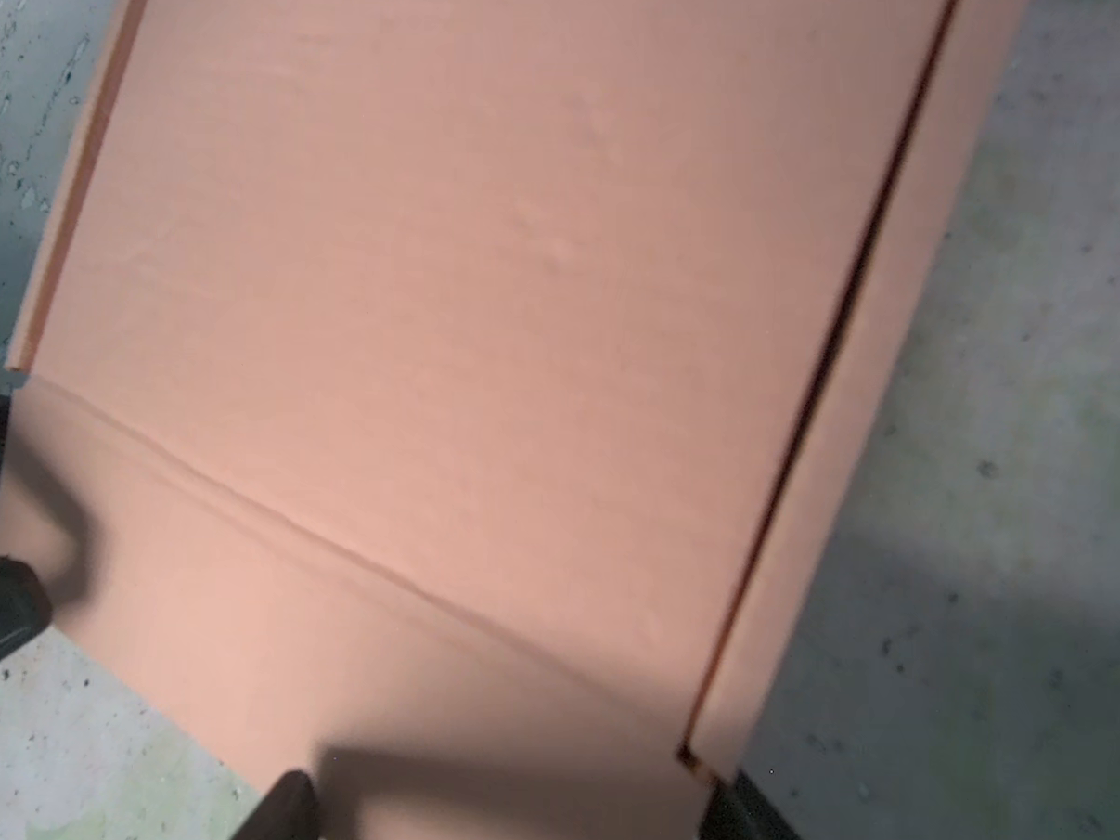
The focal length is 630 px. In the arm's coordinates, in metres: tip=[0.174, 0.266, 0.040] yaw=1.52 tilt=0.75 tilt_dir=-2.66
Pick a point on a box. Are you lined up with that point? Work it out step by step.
Box: at (511, 174)
Where the gripper would land, going straight down: (492, 797)
Offset right in the image ~ 0.011 m
Offset up in the image ~ 0.084 m
Image right, in the arm's axes = (cos(yaw), sin(yaw)) = (cos(1.52), sin(1.52)) = (0.051, 0.999)
Image up, in the arm's axes = (-sin(yaw), cos(yaw)) = (-0.999, 0.051)
Move = offset right * image right + offset up * image up = 0.011 * (0.051, 0.999) + 0.084 * (-0.999, 0.051) = (-0.083, 0.015) m
Goal = tip + move = (0.174, 0.266) + (-0.083, 0.015) = (0.091, 0.281) m
Length of the move = sqrt((-0.083)**2 + 0.015**2) = 0.084 m
Lined up (within 0.02 m)? 0.084 >= 0.02, so no
